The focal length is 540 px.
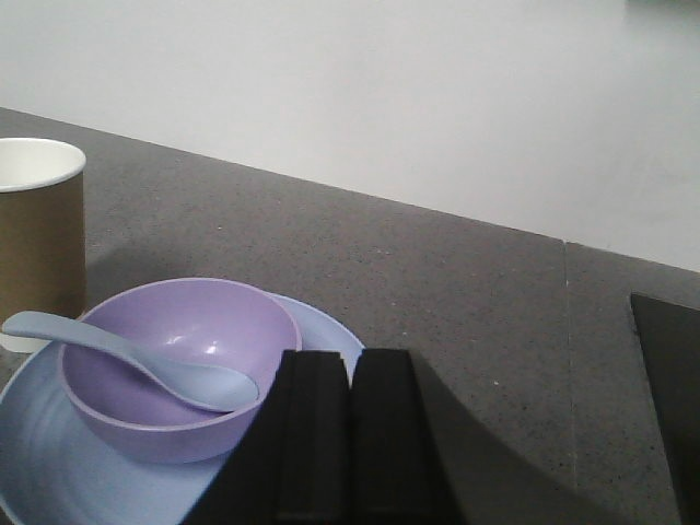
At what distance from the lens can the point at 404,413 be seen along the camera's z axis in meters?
0.09

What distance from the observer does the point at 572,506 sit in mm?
66

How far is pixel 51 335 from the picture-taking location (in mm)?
296

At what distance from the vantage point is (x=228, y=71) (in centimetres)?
70.4

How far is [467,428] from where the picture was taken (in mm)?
84

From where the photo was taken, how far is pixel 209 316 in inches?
14.72

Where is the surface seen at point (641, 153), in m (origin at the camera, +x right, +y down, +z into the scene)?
(0.311, -0.098, 0.583)

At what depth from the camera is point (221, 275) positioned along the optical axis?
1.628 ft

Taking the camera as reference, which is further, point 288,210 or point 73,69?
point 73,69

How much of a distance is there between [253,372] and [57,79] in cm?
65.3

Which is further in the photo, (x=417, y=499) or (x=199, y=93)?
(x=199, y=93)

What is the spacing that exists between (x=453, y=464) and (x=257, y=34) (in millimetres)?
675

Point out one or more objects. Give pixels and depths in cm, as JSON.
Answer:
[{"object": "lavender bowl", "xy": [154, 329], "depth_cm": 36.3}, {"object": "pale spoon", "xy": [132, 354], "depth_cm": 31.6}, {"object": "light-blue plate", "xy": [44, 471], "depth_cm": 29.0}, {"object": "brown paper cup", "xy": [38, 224], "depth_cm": 33.6}]

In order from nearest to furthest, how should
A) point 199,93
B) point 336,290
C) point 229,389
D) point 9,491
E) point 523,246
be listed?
point 9,491 → point 229,389 → point 336,290 → point 523,246 → point 199,93

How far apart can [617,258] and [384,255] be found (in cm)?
27.4

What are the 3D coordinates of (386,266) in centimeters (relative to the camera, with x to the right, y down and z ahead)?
(3.7, 2.1, 54.3)

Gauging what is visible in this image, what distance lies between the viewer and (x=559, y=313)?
0.50 m

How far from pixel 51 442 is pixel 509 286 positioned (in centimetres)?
40.3
